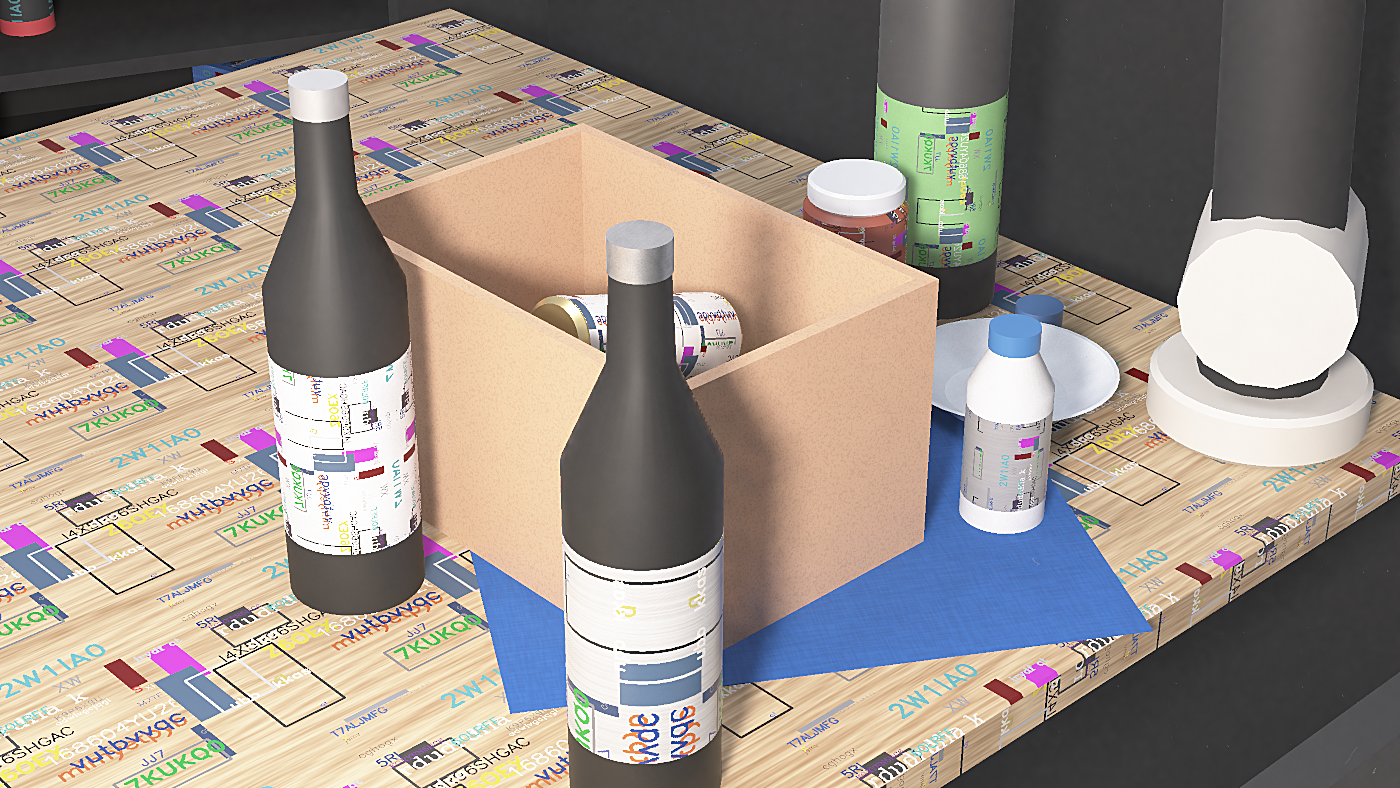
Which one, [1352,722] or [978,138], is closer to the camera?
[1352,722]

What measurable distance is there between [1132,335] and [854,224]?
0.228 metres

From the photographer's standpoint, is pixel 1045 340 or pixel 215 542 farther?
pixel 1045 340

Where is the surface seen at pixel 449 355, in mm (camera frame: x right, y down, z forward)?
(-139, -21, 1307)

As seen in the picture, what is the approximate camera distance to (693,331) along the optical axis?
1349 millimetres

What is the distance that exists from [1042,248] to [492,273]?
0.586 metres

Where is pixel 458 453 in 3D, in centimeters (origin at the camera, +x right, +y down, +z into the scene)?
(-13.7, 3.4, 133.5)

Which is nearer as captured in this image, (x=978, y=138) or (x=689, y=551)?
(x=689, y=551)

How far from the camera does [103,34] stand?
2406 mm

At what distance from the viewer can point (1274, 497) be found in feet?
4.646

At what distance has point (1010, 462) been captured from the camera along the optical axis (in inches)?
53.34

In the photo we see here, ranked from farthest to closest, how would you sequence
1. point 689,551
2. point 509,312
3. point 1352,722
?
point 509,312
point 689,551
point 1352,722

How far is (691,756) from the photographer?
1.133 metres

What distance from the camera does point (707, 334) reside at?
135.7 cm

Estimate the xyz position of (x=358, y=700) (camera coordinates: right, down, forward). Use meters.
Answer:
(-0.179, 0.161, 1.236)

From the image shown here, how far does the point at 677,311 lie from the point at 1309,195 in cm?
38.0

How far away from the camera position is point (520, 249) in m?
1.470

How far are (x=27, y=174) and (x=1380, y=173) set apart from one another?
101.2 cm

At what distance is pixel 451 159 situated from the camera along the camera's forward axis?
185.6 centimetres

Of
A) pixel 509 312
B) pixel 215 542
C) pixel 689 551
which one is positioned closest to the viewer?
pixel 689 551

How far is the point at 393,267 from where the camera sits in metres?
1.237

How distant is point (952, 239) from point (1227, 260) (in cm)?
24.1

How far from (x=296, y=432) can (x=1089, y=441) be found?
508mm
